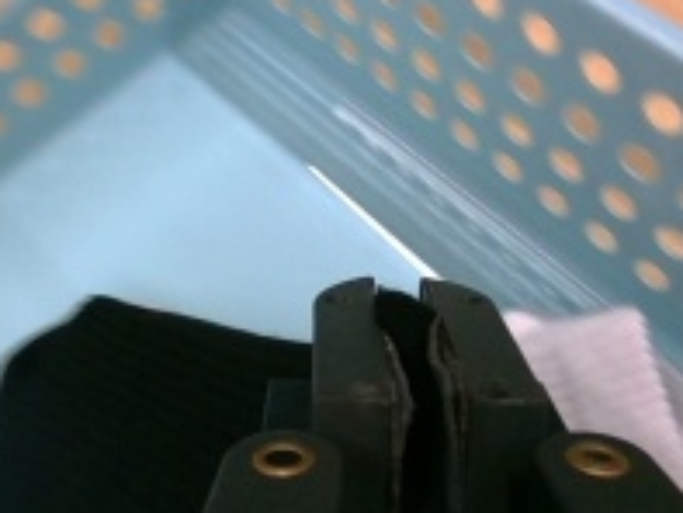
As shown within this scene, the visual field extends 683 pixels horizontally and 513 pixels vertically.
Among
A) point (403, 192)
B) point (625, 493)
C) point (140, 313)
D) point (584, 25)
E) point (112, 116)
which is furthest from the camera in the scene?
point (112, 116)

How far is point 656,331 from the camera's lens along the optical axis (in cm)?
19.1

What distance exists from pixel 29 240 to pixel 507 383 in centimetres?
18.2

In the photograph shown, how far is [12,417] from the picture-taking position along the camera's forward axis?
0.186 metres

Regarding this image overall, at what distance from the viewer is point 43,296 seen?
21.6cm

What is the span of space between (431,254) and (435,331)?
11.5 centimetres

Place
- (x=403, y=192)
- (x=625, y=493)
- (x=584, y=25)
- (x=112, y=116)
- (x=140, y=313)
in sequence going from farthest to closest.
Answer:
1. (x=112, y=116)
2. (x=403, y=192)
3. (x=140, y=313)
4. (x=584, y=25)
5. (x=625, y=493)

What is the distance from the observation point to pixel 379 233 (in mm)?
215

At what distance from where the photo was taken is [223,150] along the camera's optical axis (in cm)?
23.3

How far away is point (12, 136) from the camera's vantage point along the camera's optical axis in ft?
0.744

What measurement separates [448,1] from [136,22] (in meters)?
0.109

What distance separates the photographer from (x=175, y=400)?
7.15 inches

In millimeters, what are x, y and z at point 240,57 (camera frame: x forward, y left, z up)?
(247, 33, 64)

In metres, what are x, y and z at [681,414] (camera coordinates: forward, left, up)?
(0.169, -0.077, -0.036)

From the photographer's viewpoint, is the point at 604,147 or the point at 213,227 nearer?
the point at 604,147

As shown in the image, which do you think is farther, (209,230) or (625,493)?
(209,230)

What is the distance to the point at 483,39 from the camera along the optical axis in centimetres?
17.2

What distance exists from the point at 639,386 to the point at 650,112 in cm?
5.6

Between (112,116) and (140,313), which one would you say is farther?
(112,116)

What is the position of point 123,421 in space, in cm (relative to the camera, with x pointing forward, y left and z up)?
(18.1, 5.3, -4.0)

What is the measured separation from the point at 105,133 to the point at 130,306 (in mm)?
70

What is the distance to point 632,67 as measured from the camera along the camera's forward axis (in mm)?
144

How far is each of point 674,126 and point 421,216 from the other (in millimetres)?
82
